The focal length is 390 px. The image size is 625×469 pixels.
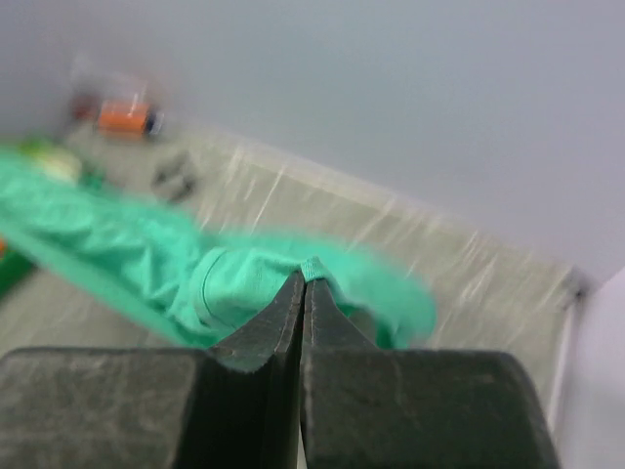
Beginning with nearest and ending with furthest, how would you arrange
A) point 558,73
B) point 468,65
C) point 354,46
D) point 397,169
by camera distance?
point 558,73, point 468,65, point 354,46, point 397,169

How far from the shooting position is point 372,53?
1.690ft

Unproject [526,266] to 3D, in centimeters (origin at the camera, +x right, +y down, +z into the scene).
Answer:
(36.0, 5.9, 66.4)

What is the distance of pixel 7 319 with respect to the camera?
650 millimetres

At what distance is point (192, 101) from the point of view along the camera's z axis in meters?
0.800

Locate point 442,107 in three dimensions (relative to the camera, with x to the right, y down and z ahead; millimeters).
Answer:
(169, -172, 528)

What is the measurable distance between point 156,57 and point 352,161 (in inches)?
17.16

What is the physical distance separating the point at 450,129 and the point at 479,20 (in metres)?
0.156

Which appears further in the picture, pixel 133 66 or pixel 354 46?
pixel 133 66

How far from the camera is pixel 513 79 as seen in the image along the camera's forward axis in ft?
1.479

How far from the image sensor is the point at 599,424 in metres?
0.477

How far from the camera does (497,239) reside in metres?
0.684

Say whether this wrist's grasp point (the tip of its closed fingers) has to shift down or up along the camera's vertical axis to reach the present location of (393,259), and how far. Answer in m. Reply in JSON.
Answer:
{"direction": "down", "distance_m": 0.030}

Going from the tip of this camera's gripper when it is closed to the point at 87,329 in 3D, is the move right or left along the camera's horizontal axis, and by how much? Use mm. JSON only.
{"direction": "left", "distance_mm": 381}

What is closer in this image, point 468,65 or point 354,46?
point 468,65

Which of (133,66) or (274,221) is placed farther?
(133,66)

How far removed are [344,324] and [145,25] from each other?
0.787m

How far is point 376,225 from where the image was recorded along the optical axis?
729mm

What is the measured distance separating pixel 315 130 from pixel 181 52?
0.289 metres

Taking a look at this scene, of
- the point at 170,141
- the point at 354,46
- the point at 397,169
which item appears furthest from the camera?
the point at 170,141

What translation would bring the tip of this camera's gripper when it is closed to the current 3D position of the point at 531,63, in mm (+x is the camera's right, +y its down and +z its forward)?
(243, -209, 277)

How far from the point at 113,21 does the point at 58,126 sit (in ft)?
1.168

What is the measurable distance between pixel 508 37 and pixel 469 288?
388 mm

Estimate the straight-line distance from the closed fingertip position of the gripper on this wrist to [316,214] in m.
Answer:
0.603

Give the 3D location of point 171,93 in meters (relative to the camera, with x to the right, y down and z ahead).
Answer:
(-0.319, -0.298, 0.819)

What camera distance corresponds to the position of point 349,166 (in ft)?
2.382

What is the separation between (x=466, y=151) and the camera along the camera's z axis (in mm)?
568
